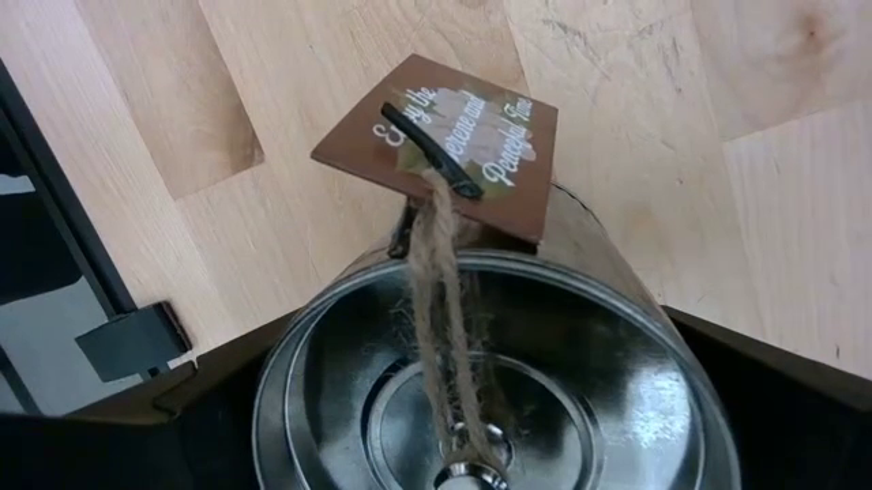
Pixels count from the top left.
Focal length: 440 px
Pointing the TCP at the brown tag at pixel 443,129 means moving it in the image up.
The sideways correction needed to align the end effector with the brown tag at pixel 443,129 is 0.4 inches left.
